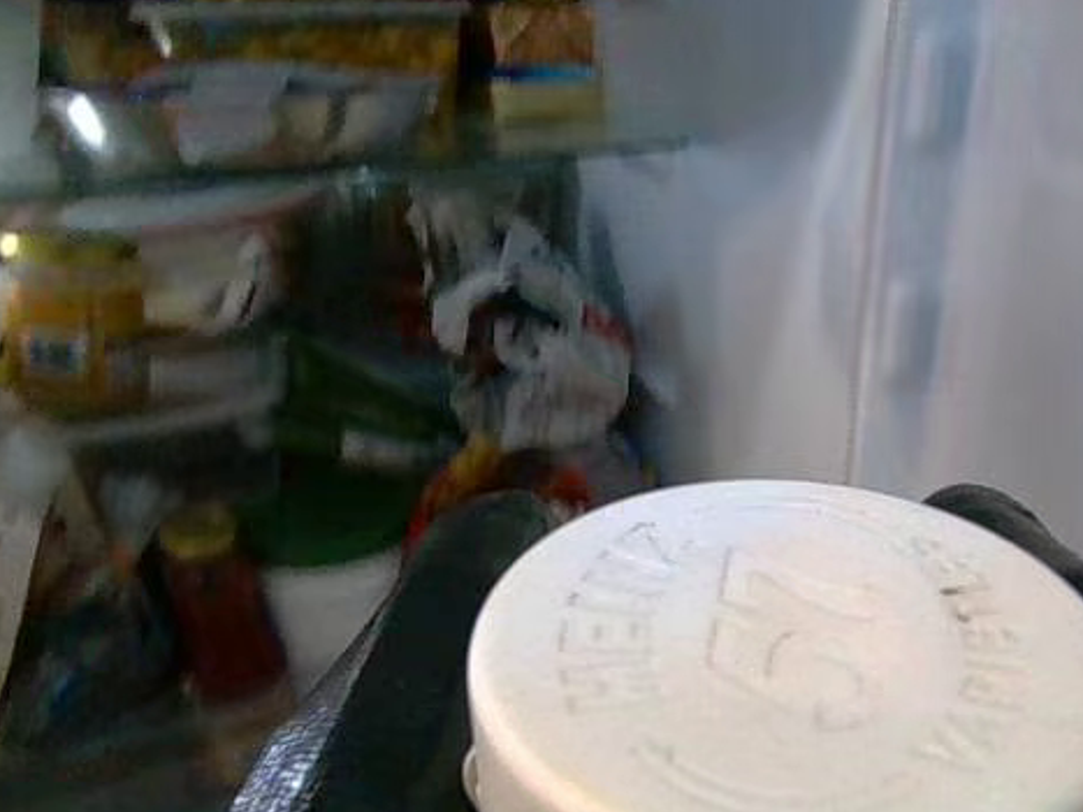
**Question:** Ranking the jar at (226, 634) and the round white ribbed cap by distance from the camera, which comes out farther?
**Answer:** The jar.

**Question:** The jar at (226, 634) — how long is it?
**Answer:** 10.8 cm.

